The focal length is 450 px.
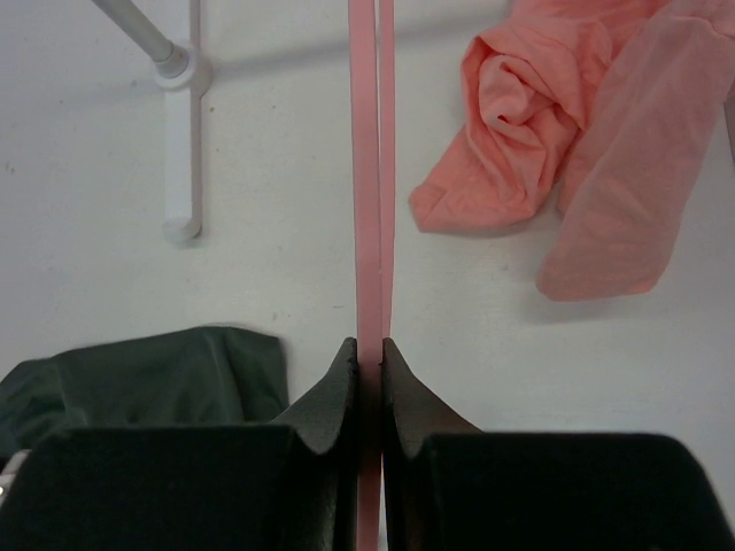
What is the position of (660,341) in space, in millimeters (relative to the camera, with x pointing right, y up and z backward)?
(226, -47, -356)

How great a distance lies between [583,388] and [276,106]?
15.43 inches

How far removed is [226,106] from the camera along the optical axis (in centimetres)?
47.3

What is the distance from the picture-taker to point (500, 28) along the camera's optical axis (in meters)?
0.354

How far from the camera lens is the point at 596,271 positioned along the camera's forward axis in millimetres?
268

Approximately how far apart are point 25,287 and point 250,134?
0.308 m

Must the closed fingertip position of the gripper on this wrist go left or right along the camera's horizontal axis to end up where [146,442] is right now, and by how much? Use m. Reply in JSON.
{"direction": "left", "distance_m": 0.016}

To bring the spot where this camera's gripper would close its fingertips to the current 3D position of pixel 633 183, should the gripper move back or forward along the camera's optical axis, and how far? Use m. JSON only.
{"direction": "forward", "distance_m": 0.057}

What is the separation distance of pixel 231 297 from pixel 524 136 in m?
0.302

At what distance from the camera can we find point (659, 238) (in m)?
0.237

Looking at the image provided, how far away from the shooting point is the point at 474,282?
393 mm

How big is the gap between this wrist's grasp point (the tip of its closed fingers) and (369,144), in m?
0.065

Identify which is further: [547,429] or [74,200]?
[74,200]

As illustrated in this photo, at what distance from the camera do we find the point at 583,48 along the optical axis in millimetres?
345

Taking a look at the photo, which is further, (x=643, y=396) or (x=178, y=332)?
(x=178, y=332)

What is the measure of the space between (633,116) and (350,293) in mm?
276

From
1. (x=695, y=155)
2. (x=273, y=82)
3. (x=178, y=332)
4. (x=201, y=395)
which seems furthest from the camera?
(x=273, y=82)

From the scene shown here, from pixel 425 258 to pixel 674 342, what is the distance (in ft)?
0.692

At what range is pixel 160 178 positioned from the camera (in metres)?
0.479

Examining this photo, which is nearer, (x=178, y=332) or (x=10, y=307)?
(x=178, y=332)

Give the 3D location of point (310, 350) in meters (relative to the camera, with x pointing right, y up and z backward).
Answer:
(-0.061, -0.063, -0.417)

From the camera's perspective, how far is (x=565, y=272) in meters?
0.275

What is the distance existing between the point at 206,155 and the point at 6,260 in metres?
0.270

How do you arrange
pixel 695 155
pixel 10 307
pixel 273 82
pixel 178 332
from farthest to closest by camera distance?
1. pixel 10 307
2. pixel 273 82
3. pixel 178 332
4. pixel 695 155

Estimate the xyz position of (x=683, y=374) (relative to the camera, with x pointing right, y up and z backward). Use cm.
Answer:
(24.1, -7.2, -35.0)

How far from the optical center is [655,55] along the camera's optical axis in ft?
0.567

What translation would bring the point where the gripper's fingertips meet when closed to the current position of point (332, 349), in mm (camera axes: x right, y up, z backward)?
(-39, -43, -264)
